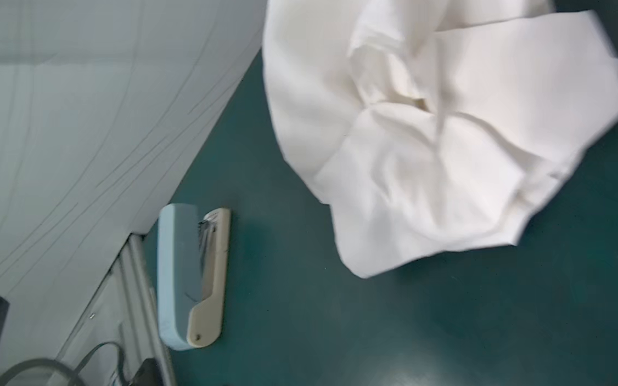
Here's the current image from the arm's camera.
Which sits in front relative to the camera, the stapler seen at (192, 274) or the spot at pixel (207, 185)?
the stapler seen at (192, 274)
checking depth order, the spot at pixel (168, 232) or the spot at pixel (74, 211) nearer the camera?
the spot at pixel (168, 232)
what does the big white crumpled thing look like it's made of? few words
Soft woven fabric
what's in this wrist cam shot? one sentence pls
A crumpled white cloth and a light blue and beige stapler sit on a dark green surface, with a pale wall and some cables off to the left.
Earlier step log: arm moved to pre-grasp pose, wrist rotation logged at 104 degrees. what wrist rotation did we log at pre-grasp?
The wrist rotation was logged at 104 degrees.
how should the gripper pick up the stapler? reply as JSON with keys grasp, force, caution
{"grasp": "pinch across the narrow sides of the body near the middle", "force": "moderate", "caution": "avoid squeezing the top and base together so it doesn't fire a staple"}
